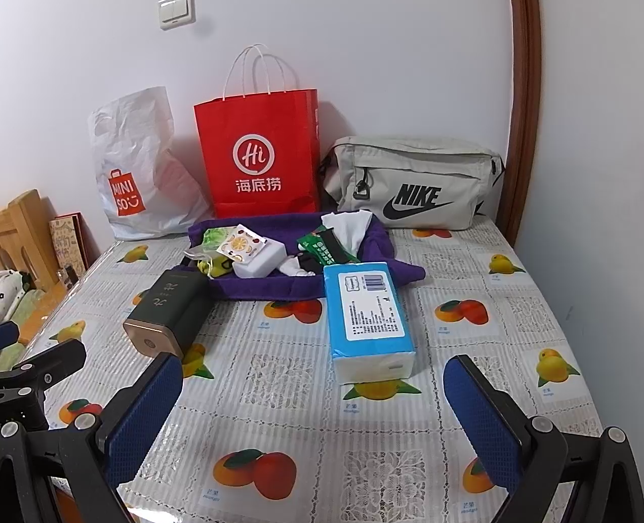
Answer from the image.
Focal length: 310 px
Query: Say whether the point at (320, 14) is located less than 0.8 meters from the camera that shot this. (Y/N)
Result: Y
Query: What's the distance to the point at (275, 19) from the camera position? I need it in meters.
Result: From where the picture was taken, the point at (275, 19) is about 0.525 meters away.
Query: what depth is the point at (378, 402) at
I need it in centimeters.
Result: The camera is separated from the point at (378, 402) by 31.5 centimeters.
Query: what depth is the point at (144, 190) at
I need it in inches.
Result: The point at (144, 190) has a depth from the camera of 21.3 inches.
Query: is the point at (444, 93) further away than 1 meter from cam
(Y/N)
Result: N
